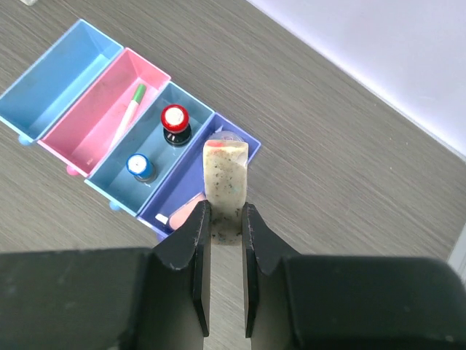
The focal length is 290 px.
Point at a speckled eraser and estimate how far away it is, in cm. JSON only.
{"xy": [226, 179], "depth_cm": 13.0}
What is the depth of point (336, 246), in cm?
43.5
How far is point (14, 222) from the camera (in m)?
0.386
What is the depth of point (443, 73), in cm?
39.9
